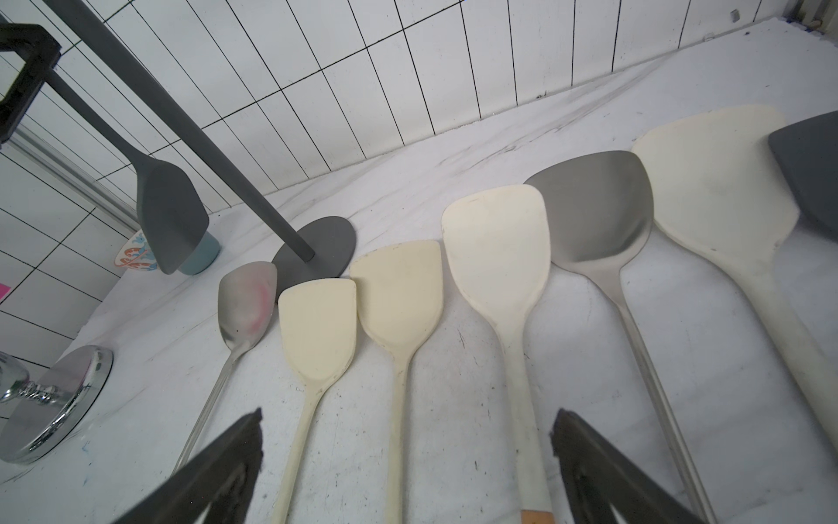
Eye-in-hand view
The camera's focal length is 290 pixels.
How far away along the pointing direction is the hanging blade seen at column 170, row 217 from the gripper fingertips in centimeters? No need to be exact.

Approx. 20 centimetres.

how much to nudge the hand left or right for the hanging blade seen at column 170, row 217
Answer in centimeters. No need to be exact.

23 centimetres left.

